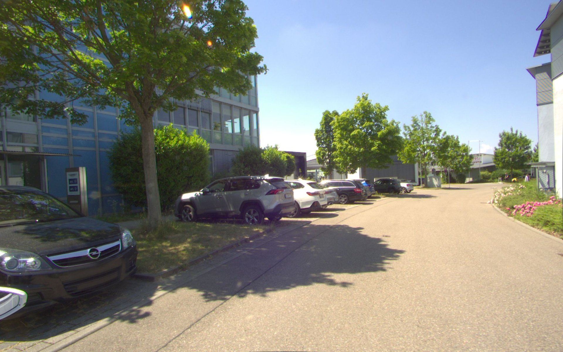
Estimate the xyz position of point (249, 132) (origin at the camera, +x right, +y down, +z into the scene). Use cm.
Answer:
(-309, -454, 2758)

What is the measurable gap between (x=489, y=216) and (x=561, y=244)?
5.76 metres

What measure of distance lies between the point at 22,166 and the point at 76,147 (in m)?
2.22

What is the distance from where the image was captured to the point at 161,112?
7.44 metres

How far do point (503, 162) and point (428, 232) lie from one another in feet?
187

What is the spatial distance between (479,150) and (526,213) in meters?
55.9

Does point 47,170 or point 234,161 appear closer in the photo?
point 47,170

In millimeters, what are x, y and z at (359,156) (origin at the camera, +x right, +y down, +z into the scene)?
(6609, -2039, 24623)

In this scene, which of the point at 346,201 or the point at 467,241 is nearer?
the point at 467,241

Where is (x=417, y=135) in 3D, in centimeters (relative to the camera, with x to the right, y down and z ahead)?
(1829, -590, 3889)

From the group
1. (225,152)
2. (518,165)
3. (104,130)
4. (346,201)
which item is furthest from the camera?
(518,165)

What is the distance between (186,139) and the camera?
13.7m

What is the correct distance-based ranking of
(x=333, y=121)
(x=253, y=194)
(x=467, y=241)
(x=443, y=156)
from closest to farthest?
(x=467, y=241) → (x=253, y=194) → (x=333, y=121) → (x=443, y=156)

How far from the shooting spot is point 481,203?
18.5 metres

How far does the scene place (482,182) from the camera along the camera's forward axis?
5655 cm

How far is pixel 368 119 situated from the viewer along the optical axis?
24.2m

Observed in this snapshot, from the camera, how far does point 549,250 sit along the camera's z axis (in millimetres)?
6214

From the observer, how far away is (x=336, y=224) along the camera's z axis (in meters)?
9.99

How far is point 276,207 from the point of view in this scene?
29.9 feet

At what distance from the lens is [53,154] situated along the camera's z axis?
11182mm

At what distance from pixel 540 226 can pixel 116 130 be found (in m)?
18.5

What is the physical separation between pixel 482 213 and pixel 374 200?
870 cm
